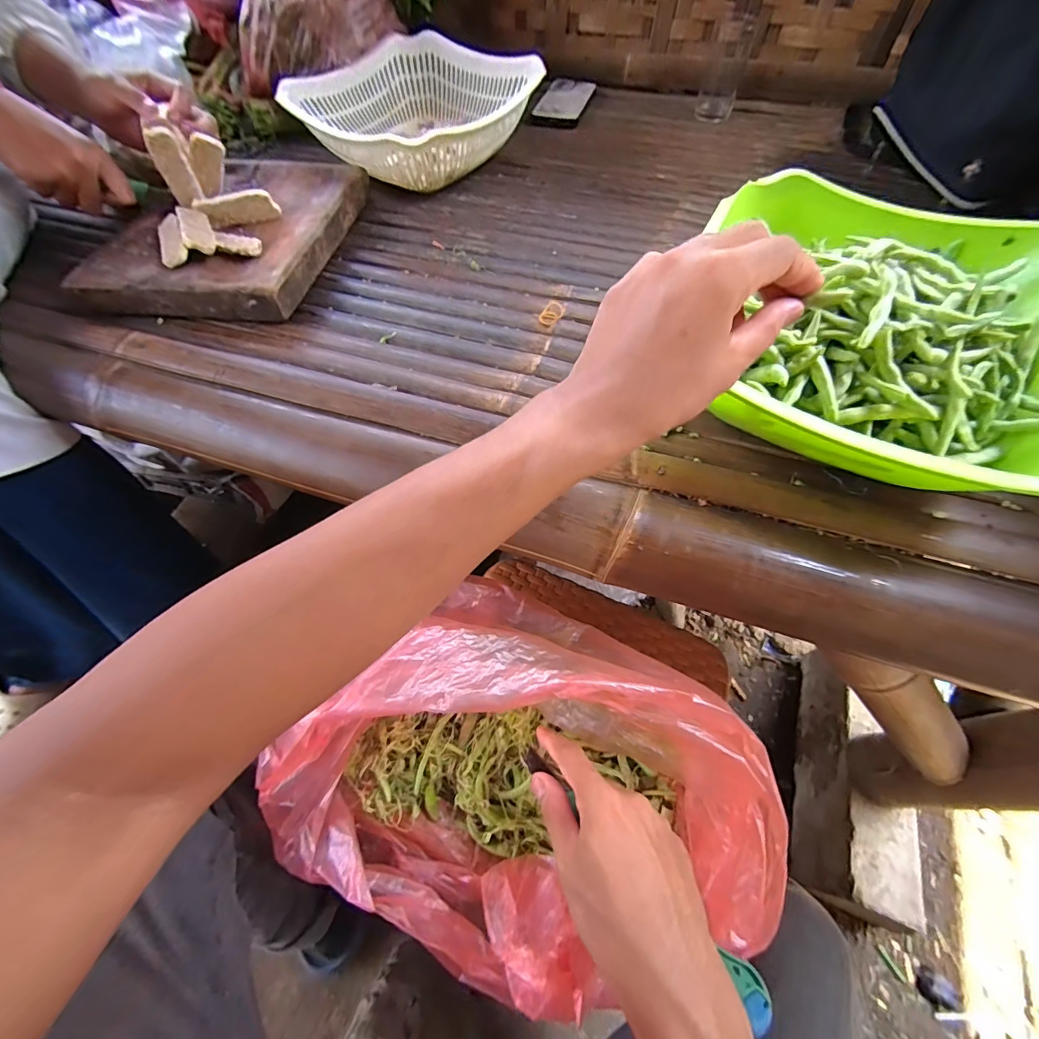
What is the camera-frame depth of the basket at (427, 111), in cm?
61.1
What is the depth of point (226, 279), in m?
0.496
